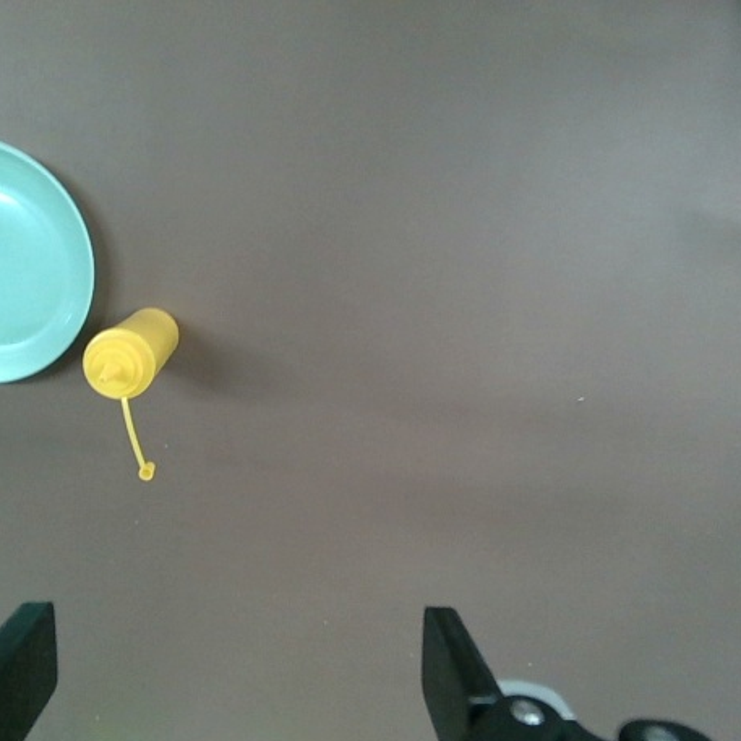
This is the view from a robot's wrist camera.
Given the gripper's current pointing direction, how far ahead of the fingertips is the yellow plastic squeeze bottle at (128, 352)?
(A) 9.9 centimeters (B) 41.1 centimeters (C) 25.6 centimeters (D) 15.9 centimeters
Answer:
(C) 25.6 centimeters
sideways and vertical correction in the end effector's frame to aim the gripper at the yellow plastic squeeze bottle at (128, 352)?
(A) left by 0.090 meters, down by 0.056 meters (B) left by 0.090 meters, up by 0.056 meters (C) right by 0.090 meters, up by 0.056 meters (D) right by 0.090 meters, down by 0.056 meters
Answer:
(B) left by 0.090 meters, up by 0.056 meters
